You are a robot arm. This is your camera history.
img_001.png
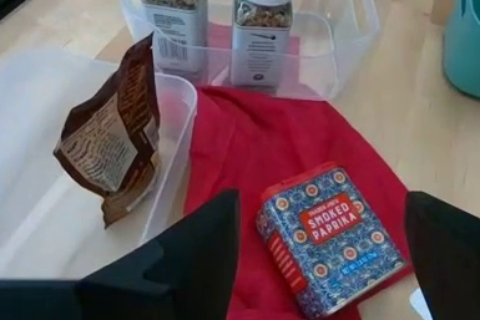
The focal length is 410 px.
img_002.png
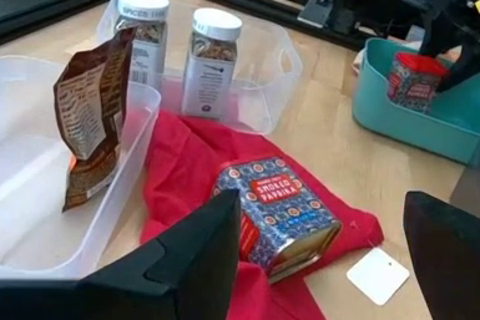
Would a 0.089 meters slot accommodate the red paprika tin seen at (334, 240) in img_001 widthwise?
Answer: yes
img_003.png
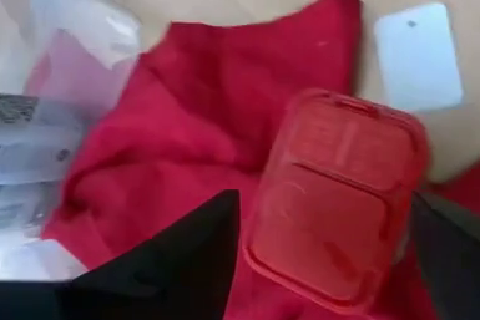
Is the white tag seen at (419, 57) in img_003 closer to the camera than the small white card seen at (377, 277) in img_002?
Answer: yes
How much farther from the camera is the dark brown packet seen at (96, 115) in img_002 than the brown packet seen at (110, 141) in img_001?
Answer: 0.050 meters
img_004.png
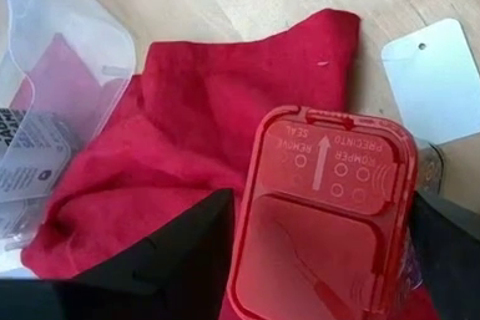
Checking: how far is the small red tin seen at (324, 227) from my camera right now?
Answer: about 0.104 meters
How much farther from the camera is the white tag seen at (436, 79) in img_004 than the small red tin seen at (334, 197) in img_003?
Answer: 0.054 meters
